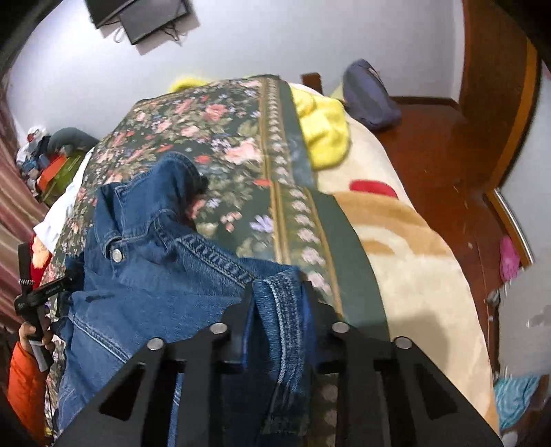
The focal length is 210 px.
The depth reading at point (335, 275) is 131 mm.
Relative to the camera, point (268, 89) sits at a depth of 378 mm.
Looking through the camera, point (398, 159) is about 935 mm away.
